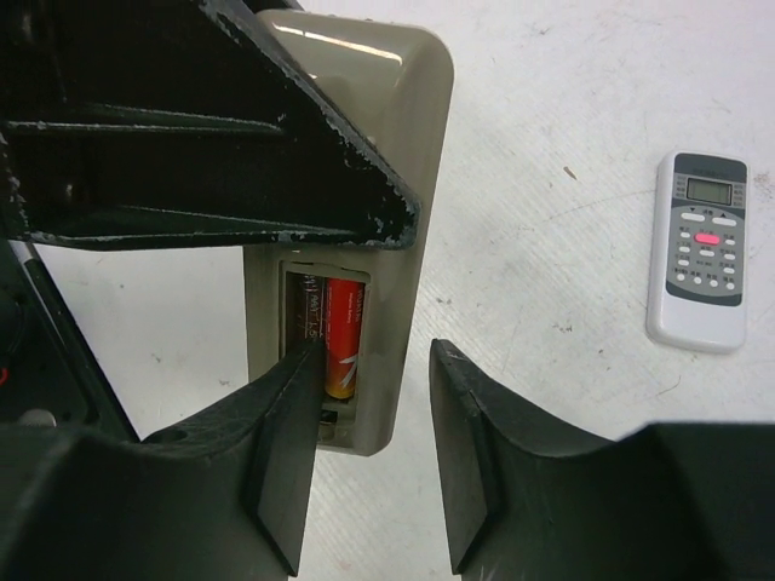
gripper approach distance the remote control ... 13 cm.
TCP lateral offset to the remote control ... 20 cm right.
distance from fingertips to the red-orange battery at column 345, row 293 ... 3 cm.
